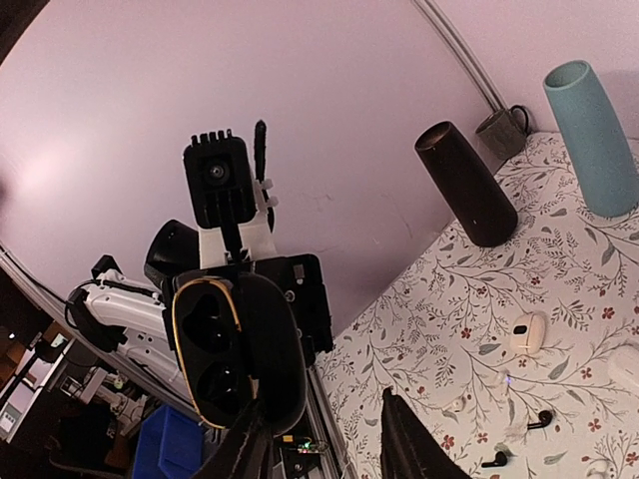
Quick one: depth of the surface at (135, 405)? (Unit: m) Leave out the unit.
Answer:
1.122
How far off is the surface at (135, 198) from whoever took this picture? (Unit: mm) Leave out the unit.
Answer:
585
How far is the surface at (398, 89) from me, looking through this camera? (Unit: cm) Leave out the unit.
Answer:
64.1
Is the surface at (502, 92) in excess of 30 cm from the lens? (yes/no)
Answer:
yes
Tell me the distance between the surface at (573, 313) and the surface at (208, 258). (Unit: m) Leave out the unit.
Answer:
0.414
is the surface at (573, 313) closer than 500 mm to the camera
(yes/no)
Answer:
yes
